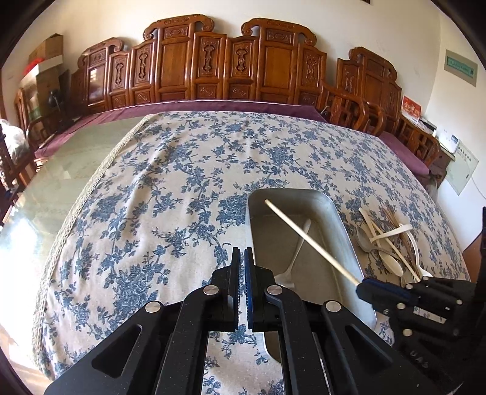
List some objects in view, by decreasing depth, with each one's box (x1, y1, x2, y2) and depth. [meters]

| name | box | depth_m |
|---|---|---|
| purple seat cushion | [35, 100, 326, 158] | 1.020 |
| blue floral tablecloth | [33, 112, 467, 395] | 0.279 |
| metal spoon | [355, 227, 400, 259] | 0.260 |
| metal tray | [246, 189, 376, 361] | 0.216 |
| white plastic spoon | [275, 219, 311, 289] | 0.216 |

